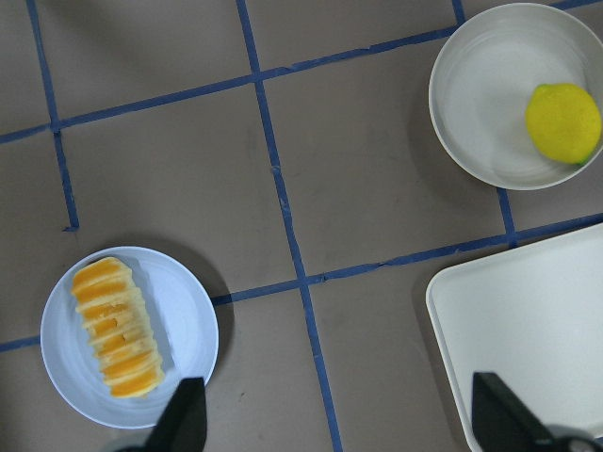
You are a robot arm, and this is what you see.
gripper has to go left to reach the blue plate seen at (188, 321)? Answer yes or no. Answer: Yes.
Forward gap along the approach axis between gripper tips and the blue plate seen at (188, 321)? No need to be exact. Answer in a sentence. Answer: The gripper's remaining advance to be level with the blue plate seen at (188, 321) is 13 in.
